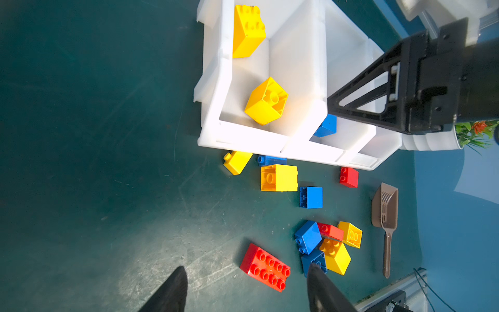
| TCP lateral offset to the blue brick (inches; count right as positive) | 1.4 |
